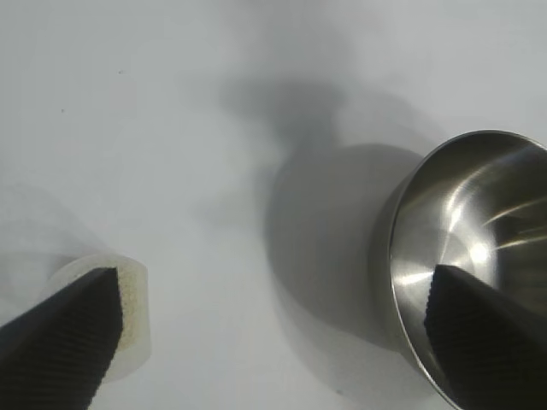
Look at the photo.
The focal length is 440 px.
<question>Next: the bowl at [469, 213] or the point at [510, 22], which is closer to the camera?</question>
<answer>The bowl at [469, 213].</answer>
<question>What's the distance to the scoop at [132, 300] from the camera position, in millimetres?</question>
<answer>325 mm.</answer>
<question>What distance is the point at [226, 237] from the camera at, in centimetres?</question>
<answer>35.7 cm.</answer>
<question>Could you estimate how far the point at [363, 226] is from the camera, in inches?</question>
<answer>15.4 in.</answer>
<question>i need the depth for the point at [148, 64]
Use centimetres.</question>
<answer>36.5 cm.</answer>
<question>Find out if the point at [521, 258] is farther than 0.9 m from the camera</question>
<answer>No.</answer>
